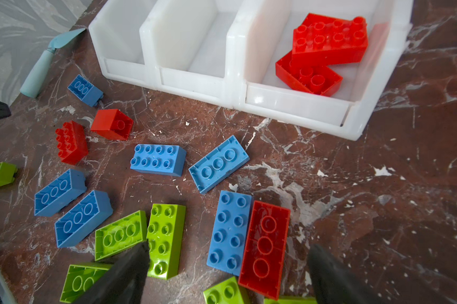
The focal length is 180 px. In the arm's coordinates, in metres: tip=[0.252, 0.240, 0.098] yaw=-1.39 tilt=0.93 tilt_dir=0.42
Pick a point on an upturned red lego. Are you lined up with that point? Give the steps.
Upturned red lego: pixel (265, 248)
Spot straight below the gripper: (248, 245)
Offset right in the image: about 0.014 m
Offset up in the image: about -0.002 m
Image right, in the arm's axes = (cos(yaw), sin(yaw)) = (cos(-1.39), sin(-1.39)) = (0.180, -0.984)
Image up, in the arm's axes = (-sin(yaw), cos(yaw)) = (0.984, 0.180)
Move = offset right * image right + offset up * image up = 0.014 * (0.180, -0.984) + (-0.002) * (0.984, 0.180) = (0.001, -0.014) m
Target = tip + move = (0.252, 0.240) + (0.001, -0.014) = (0.253, 0.226) m
Distance to move = sqrt(0.001^2 + (-0.014)^2) = 0.014 m
Lined up (within 0.02 m)? 0.014 < 0.02, so yes
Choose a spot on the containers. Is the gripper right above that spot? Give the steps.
Containers: pixel (295, 106)
Spot straight below the gripper: (248, 245)
Offset right in the image: about 0.054 m
Offset up in the image: about 0.109 m
Image right, in the arm's axes = (cos(yaw), sin(yaw)) = (cos(-1.39), sin(-1.39)) = (0.180, -0.984)
Image up, in the arm's axes = (-sin(yaw), cos(yaw)) = (0.984, 0.180)
Move = offset right * image right + offset up * image up = 0.054 * (0.180, -0.984) + 0.109 * (0.984, 0.180) = (0.117, -0.034) m
Target = tip + move = (0.252, 0.240) + (0.117, -0.034) = (0.369, 0.206) m
Distance to move = sqrt(0.117^2 + (-0.034)^2) = 0.122 m
Lined up (within 0.02 m)? 0.122 >= 0.02, so no
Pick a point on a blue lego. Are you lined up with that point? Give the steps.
Blue lego: pixel (230, 230)
Spot straight below the gripper: (248, 245)
Offset right in the image: about -0.016 m
Offset up in the image: about 0.011 m
Image right, in the arm's axes = (cos(yaw), sin(yaw)) = (cos(-1.39), sin(-1.39)) = (0.180, -0.984)
Image up, in the arm's axes = (-sin(yaw), cos(yaw)) = (0.984, 0.180)
Move = offset right * image right + offset up * image up = -0.016 * (0.180, -0.984) + 0.011 * (0.984, 0.180) = (0.008, 0.018) m
Target = tip + move = (0.252, 0.240) + (0.008, 0.018) = (0.260, 0.258) m
Distance to move = sqrt(0.008^2 + 0.018^2) = 0.01970 m
Lined up (within 0.02 m)? 0.01970 < 0.02, so yes
